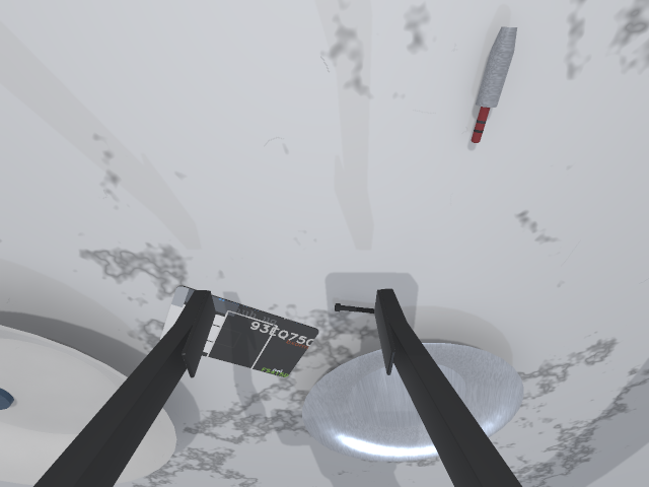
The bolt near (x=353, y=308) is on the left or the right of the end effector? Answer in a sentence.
To reach the bolt near (x=353, y=308), the hand has to go right.

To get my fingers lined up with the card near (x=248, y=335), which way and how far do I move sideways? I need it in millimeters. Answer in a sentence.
The left-right offset of the card near (x=248, y=335) with respect to the end effector is 32 mm to the left.

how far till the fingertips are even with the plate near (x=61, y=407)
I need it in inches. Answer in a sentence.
Looking down the gripper's axis, the fingertips are behind the plate near (x=61, y=407) by 0.8 in.

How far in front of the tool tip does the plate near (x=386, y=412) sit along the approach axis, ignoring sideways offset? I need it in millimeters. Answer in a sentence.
To be level with the plate near (x=386, y=412), the gripper must still advance 19 mm.

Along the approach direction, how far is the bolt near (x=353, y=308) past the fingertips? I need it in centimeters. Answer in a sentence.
Along the gripper's pointing direction, the bolt near (x=353, y=308) lies ahead of the fingertips by 1.9 cm.

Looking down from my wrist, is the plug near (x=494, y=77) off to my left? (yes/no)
no

